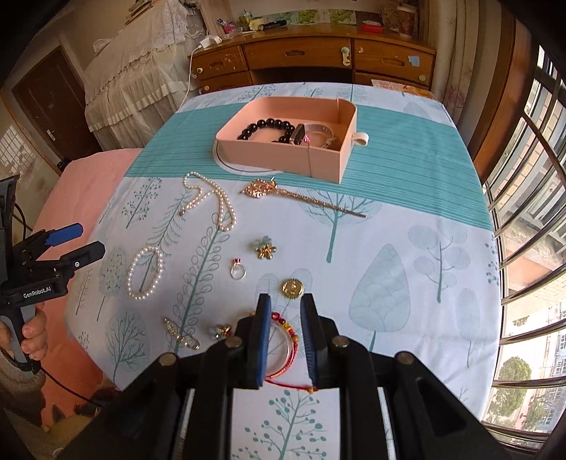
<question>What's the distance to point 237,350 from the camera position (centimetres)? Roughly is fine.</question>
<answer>7 centimeters</answer>
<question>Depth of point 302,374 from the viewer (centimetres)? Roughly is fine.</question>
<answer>16 centimeters</answer>
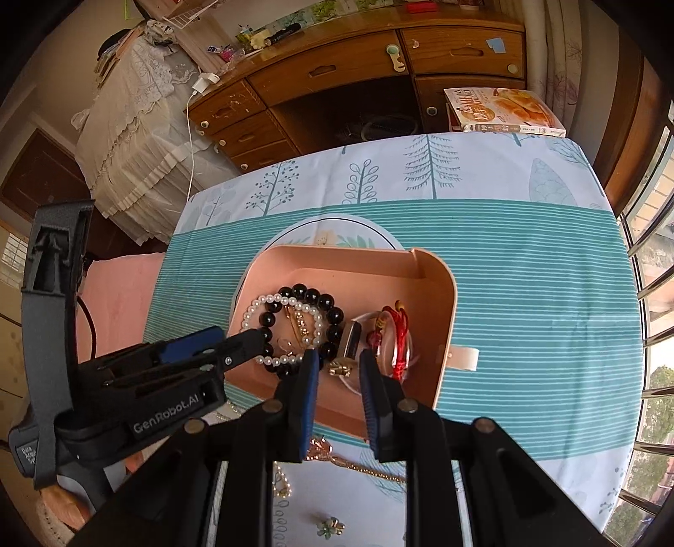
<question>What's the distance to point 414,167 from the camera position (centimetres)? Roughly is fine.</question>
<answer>25 centimeters</answer>
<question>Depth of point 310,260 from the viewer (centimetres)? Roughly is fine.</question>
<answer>23 centimeters</answer>
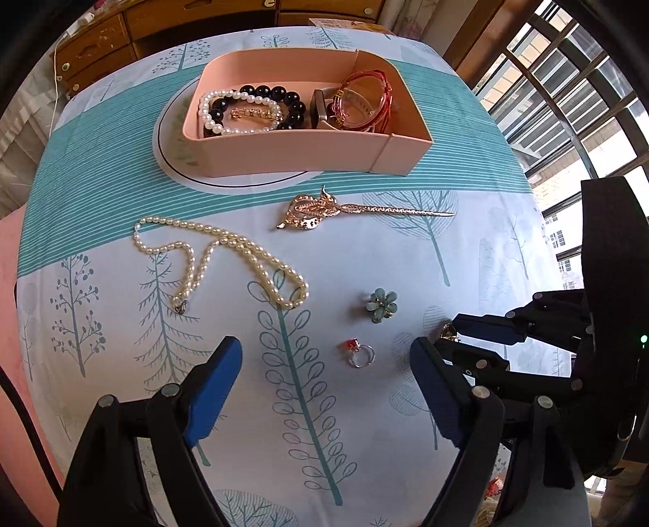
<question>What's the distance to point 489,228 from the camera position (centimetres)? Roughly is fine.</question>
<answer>20 centimeters</answer>
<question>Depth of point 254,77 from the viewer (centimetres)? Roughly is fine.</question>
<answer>19 centimeters</answer>
